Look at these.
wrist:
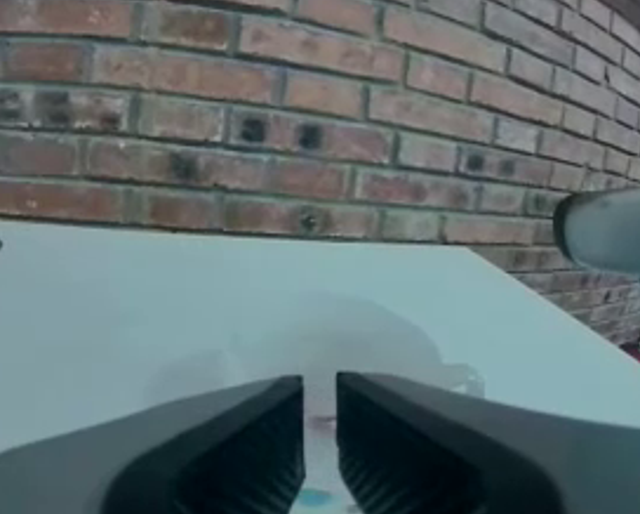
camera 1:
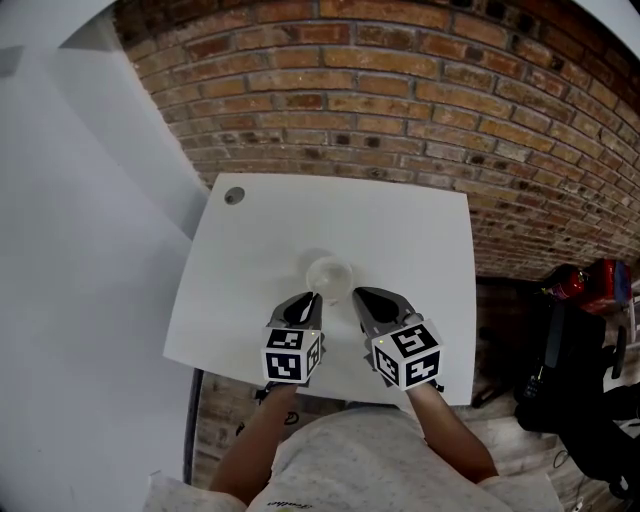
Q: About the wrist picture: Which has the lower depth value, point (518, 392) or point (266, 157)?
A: Point (518, 392).
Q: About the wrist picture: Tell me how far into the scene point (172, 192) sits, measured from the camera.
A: About 435 mm.
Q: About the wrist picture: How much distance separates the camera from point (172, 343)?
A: About 272 mm.
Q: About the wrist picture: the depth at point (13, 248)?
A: About 327 mm.
